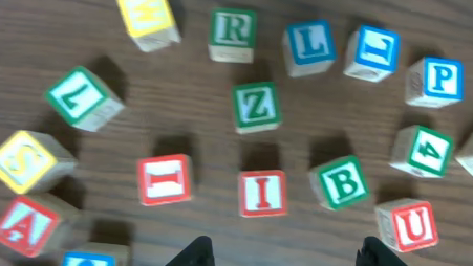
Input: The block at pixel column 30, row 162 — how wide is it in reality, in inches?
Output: approx. 1.6 inches
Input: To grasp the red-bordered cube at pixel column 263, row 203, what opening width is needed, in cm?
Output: approx. 3.1 centimetres
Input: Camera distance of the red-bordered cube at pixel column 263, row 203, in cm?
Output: approx. 22.6 centimetres
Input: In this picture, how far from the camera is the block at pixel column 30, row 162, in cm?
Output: approx. 21.1 centimetres
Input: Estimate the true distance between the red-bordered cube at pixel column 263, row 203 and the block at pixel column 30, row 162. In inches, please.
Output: approx. 5.9 inches
